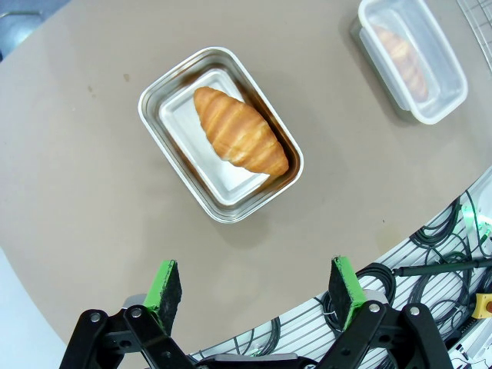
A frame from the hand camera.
How wide should I open the fingers to get around the container at (x=229, y=192) (centimetres)? A rough figure will do. -> approx. 14 cm
Not the length, the width: how wide is the golden croissant at (x=240, y=134) (centimetres)? A rough figure will do. -> approx. 7 cm
Which measures more along its longest side: the container at (x=229, y=192) or the golden croissant at (x=240, y=134)? -> the container
What distance is there between the golden croissant at (x=240, y=134) and the container at (x=229, y=192) (centimetres)? A rough figure will do. -> approx. 9 cm
